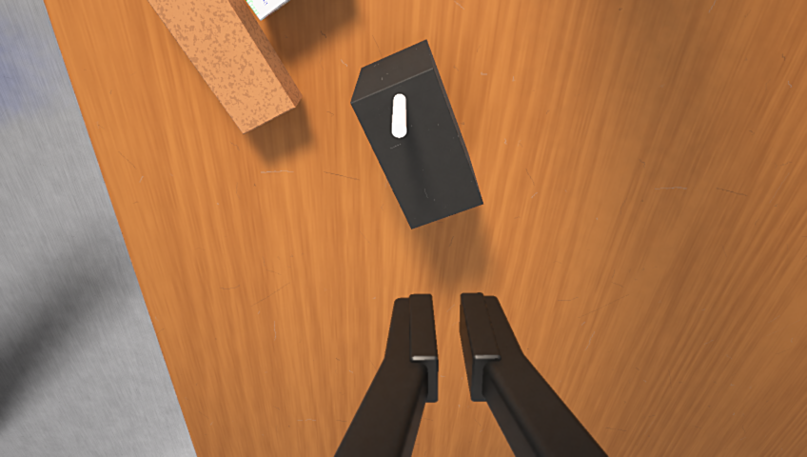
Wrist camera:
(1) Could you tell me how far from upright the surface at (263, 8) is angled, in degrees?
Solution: 90
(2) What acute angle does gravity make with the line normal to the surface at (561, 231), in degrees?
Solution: 0
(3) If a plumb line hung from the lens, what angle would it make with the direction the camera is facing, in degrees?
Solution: 32
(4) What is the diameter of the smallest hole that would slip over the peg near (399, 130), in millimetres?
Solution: 6
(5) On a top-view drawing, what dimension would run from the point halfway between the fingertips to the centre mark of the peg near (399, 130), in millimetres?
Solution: 28
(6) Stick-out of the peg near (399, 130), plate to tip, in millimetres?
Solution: 43
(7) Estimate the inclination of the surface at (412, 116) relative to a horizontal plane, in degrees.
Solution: 0
